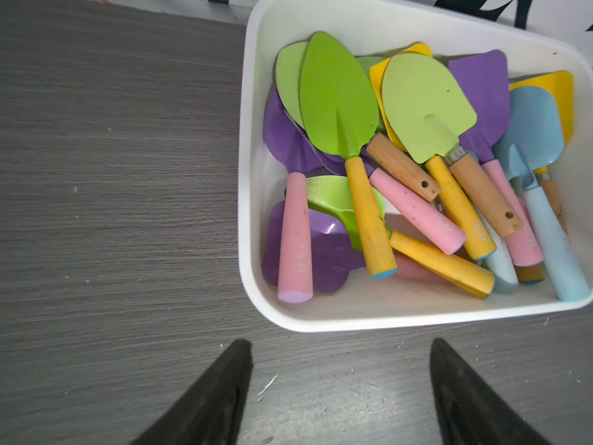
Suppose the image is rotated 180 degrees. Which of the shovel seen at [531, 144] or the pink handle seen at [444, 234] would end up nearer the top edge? the pink handle
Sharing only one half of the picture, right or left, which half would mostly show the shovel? right
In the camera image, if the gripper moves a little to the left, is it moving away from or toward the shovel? away from
